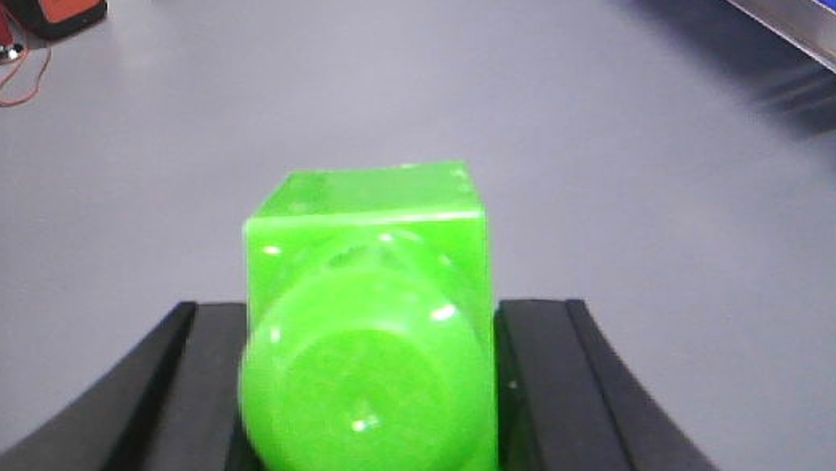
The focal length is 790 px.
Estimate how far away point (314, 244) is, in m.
0.103
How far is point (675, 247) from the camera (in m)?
1.542
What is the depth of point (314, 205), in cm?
10.8
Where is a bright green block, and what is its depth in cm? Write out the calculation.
Pixel: (370, 375)
Edges: (244, 362), (492, 353)
Apparent size = √((492 - 244)² + (362 - 353)²) = 248 px
Actual size ≈ 2.8 cm
Distance from the camera = focal length · actual size / apparent size = 790 · 2.8 / 248 = 8.9 cm
